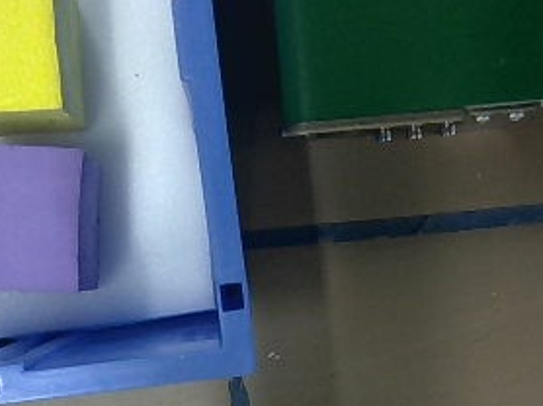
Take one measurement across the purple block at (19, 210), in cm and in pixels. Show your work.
Real size ≈ 5.8 cm
Edge pixels: (18, 289), (20, 146)
Size in the image = √((20 - 18)² + (289 - 146)²) = 143 px
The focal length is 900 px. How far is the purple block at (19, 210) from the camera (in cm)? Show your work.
Distance = focal length × real size / size in the image = 900 × 5.8 / 143 = 36.5 cm
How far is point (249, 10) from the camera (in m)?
0.455
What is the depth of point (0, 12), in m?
0.364
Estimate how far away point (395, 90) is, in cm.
39.0
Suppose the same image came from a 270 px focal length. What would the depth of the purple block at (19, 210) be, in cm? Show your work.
Distance = focal length × real size / size in the image = 270 × 5.8 / 143 = 11.0 cm
